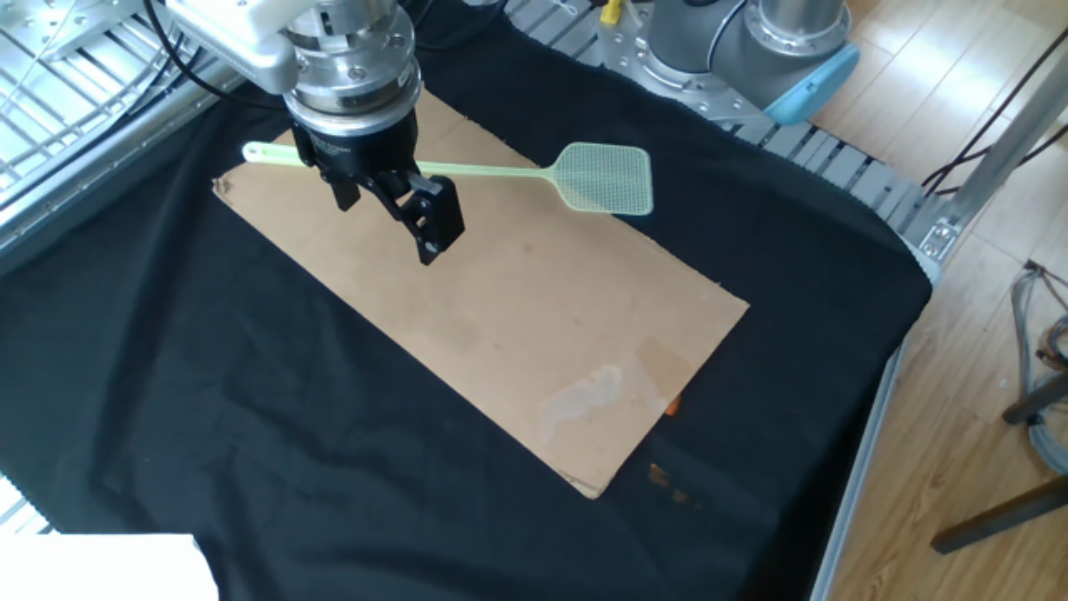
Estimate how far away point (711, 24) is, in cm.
90.6
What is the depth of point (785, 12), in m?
0.798
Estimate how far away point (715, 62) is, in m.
0.926
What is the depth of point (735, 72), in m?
0.909
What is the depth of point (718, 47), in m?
0.910
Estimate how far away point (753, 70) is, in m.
0.882
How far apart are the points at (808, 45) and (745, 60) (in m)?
0.082
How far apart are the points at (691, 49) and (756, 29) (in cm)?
11.6
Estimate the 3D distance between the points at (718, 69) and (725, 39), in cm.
4.0
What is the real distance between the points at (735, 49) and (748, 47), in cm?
2.7
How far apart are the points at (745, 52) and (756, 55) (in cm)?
2.4
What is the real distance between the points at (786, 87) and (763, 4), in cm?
9.7
